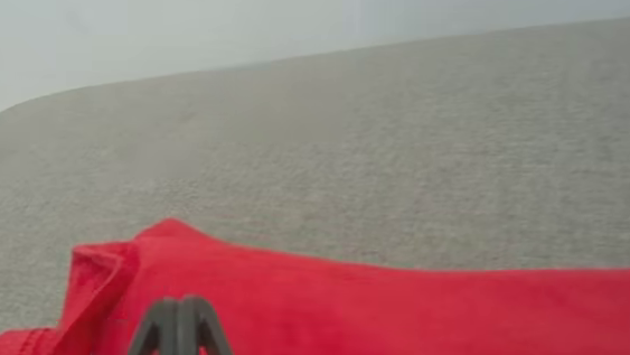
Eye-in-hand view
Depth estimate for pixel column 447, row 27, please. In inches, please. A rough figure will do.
Looks like 21 inches.
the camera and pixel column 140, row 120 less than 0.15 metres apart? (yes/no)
No
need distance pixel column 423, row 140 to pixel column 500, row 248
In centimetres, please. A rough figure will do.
Somewhere around 8 centimetres.
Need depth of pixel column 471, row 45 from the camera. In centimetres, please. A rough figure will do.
Depth: 35 centimetres.
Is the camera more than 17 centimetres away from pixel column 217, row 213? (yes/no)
Yes
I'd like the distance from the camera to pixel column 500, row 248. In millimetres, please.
192 millimetres from the camera.
